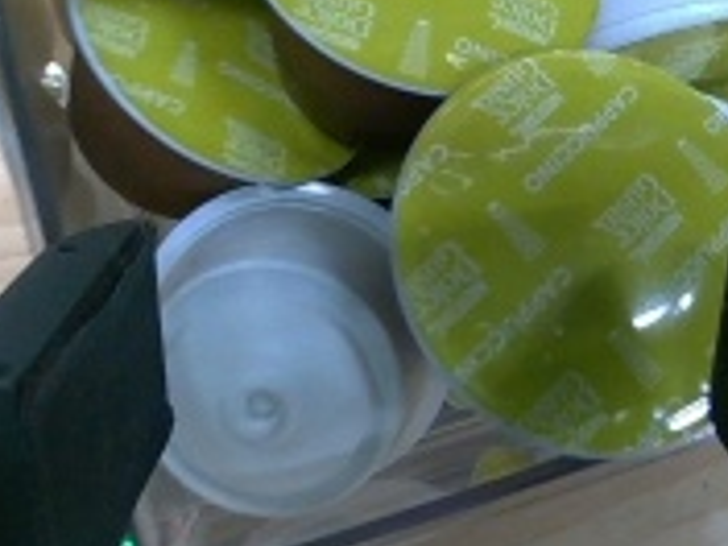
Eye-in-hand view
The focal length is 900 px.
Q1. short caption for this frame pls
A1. Coffee pods in a clear container

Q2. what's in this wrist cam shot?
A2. A close-up of several green-lidded cappuccino pods and a translucent whitish plastic cup or pod in a clear container, with dark gripper fingers at the edges.

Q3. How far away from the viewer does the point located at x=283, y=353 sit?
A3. 120 mm

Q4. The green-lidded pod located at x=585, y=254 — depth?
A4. 112 mm

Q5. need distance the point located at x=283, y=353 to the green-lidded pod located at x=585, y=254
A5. 41 mm

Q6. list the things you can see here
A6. Green-lidded pods with brown sides, a translucent whitish cup-like pod, a clear container, dark gripper fingers and a bit of wood-look surface.

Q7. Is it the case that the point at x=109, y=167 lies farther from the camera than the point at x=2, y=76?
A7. Yes

